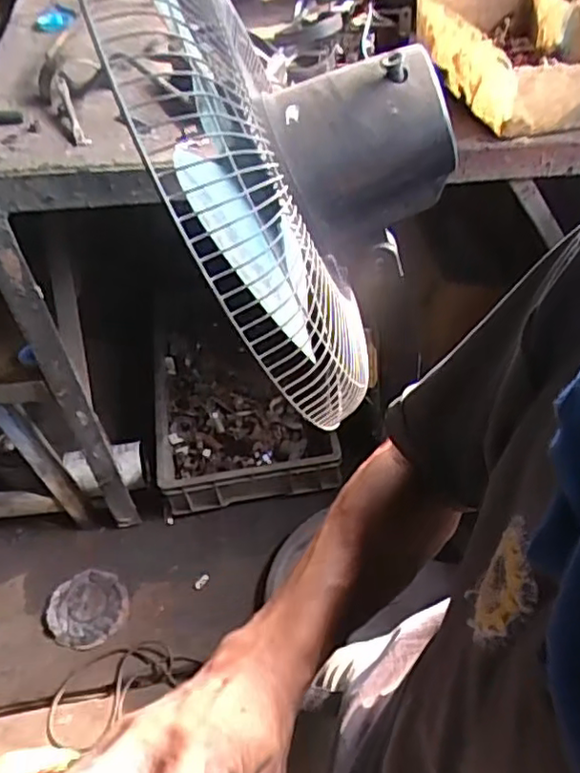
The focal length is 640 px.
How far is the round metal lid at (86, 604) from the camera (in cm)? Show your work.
Endpoints: (44, 611), (129, 611)
Physical size ≈ 16.5 cm
Apparent size = 129 - 44 = 85 px
Distance = focal length * physical size / apparent size = 640 * 16.5 / 85 = 124.2 cm
